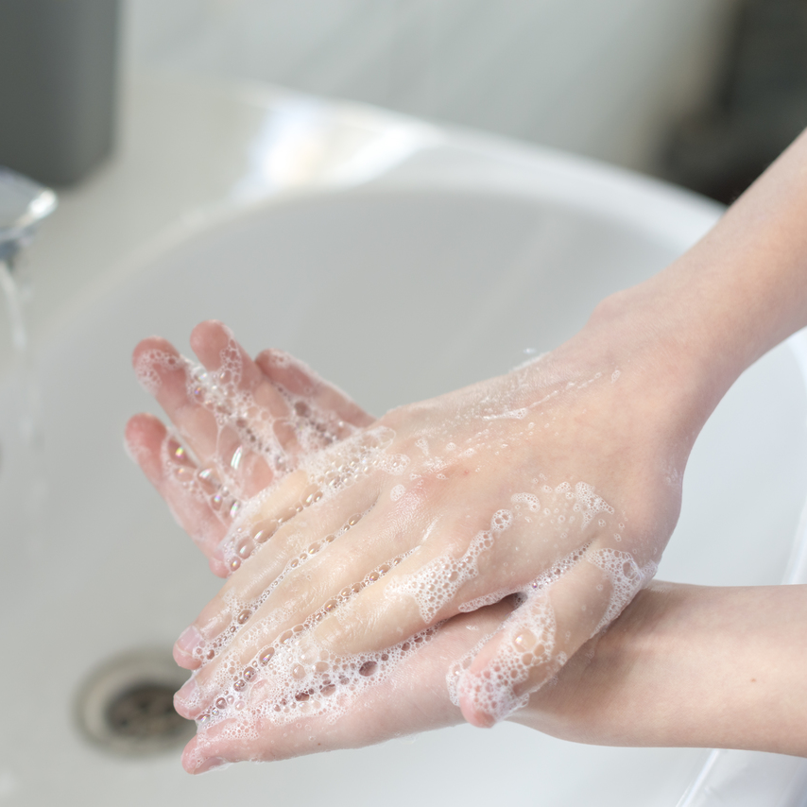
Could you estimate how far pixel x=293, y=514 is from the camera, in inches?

approximately 23.8 in

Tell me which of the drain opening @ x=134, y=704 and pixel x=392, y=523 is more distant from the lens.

the drain opening @ x=134, y=704

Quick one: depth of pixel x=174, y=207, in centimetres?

approximately 82.2 cm

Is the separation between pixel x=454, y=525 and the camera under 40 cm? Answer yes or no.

no

